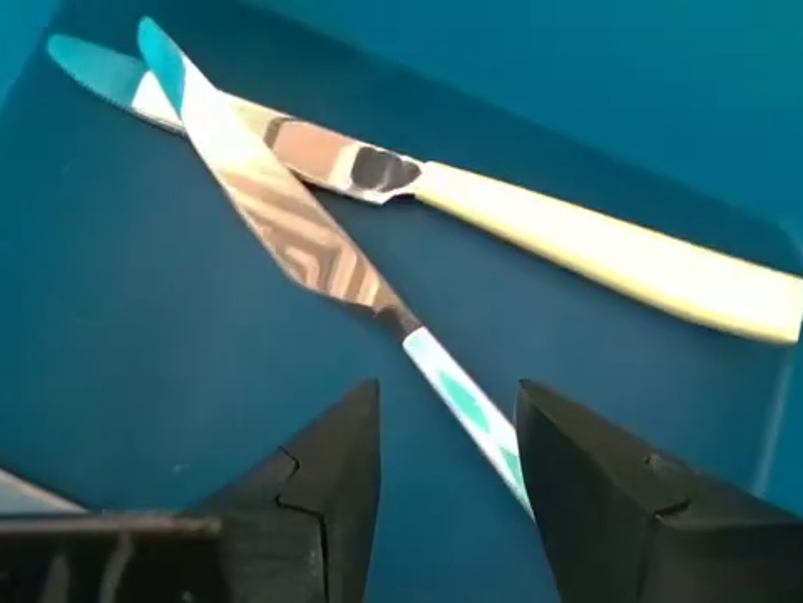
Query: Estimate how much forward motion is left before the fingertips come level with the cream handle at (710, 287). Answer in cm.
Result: 4
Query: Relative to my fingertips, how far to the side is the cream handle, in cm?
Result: right by 7
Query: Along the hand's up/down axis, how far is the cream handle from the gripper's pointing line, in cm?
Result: up by 1
